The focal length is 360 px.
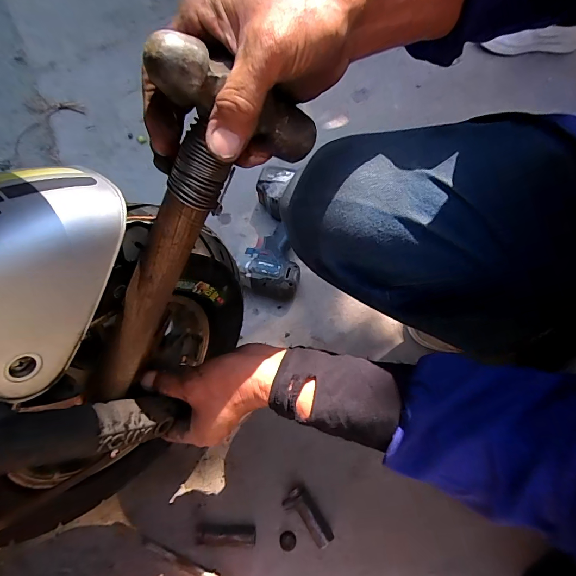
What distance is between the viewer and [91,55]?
95.1 centimetres

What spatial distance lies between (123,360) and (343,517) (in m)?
0.40

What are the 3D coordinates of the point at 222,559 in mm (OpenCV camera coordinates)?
(-89, 367, 486)

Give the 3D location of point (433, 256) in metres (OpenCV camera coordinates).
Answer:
(0.120, -0.026, 0.296)

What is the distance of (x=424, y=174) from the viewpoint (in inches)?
11.07

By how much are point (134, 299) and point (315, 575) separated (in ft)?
1.49

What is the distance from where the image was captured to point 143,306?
271mm

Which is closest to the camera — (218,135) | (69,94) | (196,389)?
(218,135)

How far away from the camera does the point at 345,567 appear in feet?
1.58

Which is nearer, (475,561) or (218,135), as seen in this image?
(218,135)

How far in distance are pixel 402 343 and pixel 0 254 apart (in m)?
0.55

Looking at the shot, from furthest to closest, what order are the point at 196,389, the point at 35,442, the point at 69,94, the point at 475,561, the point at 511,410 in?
the point at 69,94
the point at 475,561
the point at 196,389
the point at 511,410
the point at 35,442

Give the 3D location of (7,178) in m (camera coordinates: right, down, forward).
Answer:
(-0.177, -0.069, 0.227)

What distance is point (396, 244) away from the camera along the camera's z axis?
291 millimetres

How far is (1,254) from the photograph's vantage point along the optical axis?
20.5 cm

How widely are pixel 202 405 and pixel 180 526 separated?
289 millimetres

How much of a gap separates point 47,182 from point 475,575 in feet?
2.10

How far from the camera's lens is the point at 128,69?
0.89 m

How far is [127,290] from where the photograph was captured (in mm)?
276

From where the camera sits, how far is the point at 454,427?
26.2 centimetres

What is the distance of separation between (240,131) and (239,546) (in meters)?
0.52

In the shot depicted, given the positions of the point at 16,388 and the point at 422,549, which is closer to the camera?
the point at 16,388
